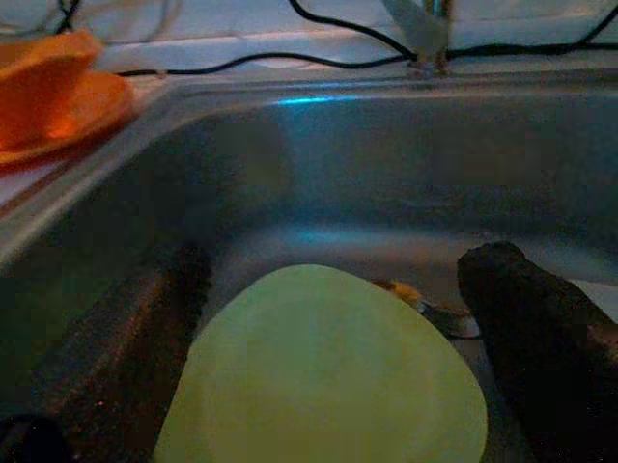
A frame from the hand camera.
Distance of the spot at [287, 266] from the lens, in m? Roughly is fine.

Close to 0.41 metres.

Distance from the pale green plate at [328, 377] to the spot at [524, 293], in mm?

I get 242 millimetres.

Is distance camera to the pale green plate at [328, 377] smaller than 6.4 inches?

No.

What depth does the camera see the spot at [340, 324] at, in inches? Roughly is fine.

I'd estimate 13 inches.

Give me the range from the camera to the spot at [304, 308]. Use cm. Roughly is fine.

About 35 centimetres.

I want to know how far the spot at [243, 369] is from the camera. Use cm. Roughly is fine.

The spot at [243, 369] sits about 31 centimetres away.

